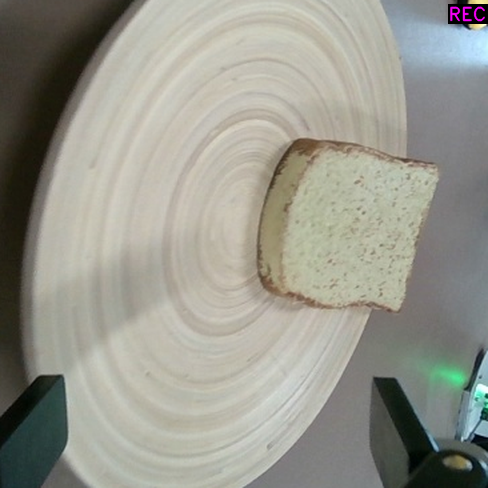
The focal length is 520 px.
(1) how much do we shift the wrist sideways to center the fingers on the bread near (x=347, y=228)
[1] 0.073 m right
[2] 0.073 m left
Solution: [1] 0.073 m right
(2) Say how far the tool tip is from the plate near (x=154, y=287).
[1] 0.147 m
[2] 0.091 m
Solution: [2] 0.091 m
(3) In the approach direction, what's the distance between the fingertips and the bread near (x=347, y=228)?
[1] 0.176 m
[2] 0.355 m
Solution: [1] 0.176 m
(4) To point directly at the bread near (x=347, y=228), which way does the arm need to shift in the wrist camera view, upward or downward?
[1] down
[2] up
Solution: [2] up
